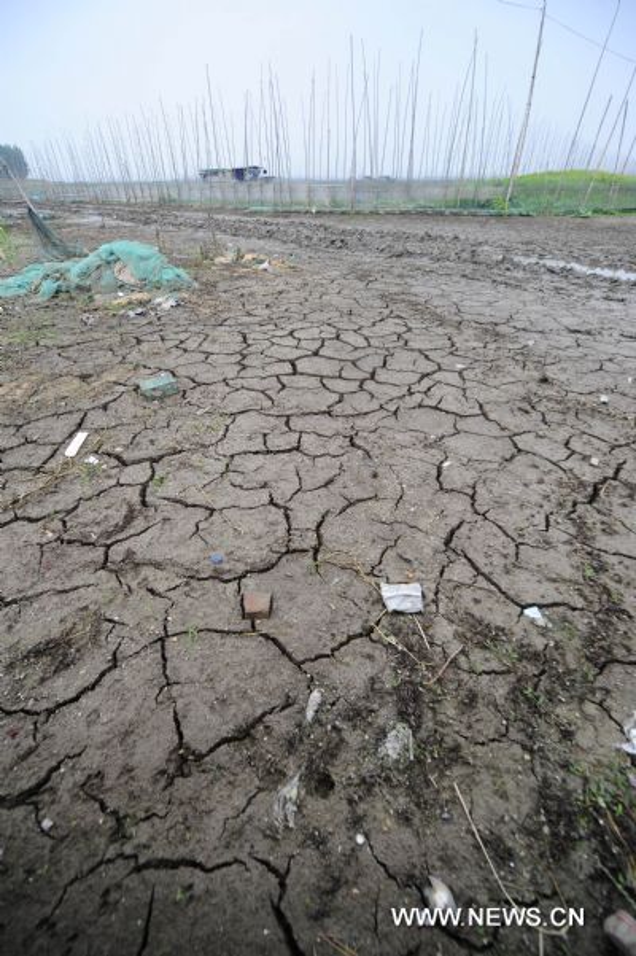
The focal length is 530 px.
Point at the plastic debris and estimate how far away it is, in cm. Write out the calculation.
Pixel: (286, 802)
Edges: (280, 826), (296, 773)
Size in the image = sqrt((296 - 280)^2 + (826 - 773)^2) = 55 px
Physical size: about 15.0 cm
Depth = focal length * physical size / size in the image = 530 * 15.0 / 55 = 144.5 cm
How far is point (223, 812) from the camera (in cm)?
142.5
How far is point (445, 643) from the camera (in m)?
1.865
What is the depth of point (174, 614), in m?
1.965
